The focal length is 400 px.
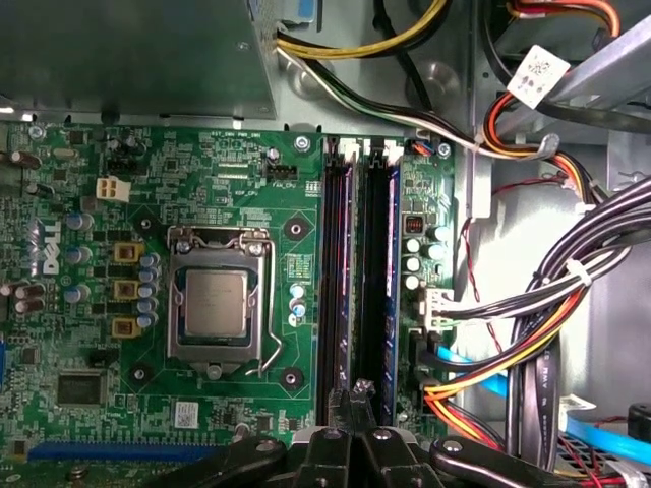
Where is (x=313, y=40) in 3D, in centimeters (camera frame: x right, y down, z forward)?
(-0.6, -11.3, 21.7)

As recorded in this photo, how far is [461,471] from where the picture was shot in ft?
0.300

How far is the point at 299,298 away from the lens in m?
0.203

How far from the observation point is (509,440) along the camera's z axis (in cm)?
15.7

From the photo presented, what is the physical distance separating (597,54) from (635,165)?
67 mm

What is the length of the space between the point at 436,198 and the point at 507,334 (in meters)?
0.078

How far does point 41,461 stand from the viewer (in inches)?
7.29

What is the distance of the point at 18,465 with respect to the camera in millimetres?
182

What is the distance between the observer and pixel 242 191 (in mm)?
203

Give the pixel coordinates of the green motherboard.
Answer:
(204, 173)

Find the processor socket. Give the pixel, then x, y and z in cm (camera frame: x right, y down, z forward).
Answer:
(216, 306), at (-5.2, 2.8, 19.6)

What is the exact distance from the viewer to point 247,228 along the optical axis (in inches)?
7.87

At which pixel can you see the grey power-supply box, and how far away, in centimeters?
(133,52), 14.5 centimeters

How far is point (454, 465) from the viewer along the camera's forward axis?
3.65 inches

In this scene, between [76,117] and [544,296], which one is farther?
[76,117]

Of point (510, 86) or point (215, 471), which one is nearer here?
point (215, 471)

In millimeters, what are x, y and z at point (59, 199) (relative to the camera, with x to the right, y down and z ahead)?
(-132, -25, 200)

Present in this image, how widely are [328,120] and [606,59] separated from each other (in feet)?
0.420

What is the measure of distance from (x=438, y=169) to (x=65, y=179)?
7.41 inches
